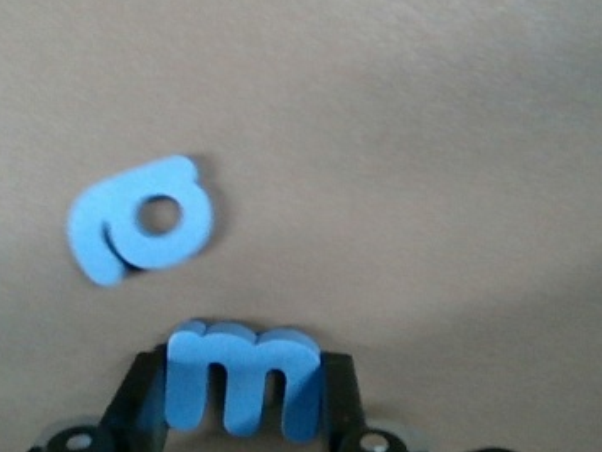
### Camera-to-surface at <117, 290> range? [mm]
159

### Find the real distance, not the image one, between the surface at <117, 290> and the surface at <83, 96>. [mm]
47

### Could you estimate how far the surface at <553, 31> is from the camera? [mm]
156

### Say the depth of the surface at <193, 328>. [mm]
155

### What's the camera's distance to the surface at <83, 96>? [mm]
153

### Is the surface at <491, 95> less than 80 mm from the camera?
No.

